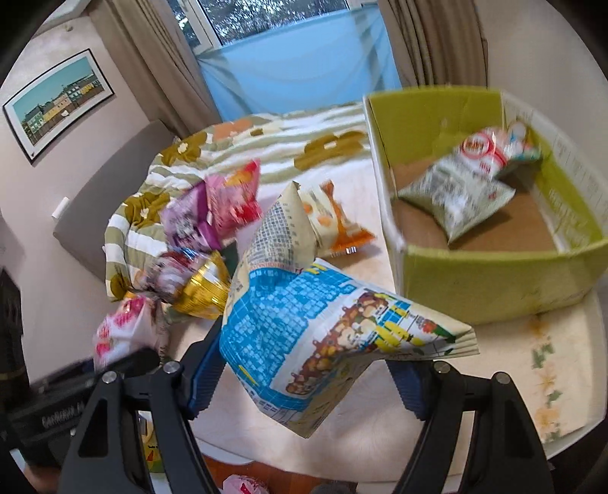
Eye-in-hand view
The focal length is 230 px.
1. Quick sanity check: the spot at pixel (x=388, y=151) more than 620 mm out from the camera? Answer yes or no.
No
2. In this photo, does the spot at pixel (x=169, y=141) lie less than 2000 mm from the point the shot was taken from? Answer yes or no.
Yes
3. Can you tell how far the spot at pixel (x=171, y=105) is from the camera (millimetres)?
1117
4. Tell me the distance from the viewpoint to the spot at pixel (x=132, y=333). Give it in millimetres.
194
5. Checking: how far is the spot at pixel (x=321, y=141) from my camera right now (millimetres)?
810
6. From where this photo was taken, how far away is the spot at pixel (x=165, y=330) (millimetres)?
275
